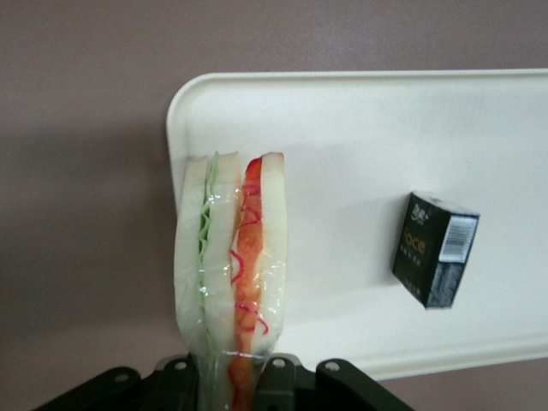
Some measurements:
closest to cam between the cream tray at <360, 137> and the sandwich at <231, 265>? That would be the sandwich.
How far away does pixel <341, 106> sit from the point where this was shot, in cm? Around 24.1cm.
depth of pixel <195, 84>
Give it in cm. Roughly 22.1cm from the viewpoint.
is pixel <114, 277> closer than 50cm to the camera Yep
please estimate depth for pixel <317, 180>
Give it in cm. Estimated at 25.5cm.
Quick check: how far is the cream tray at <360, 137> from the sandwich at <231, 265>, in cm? Looks like 16.0cm.
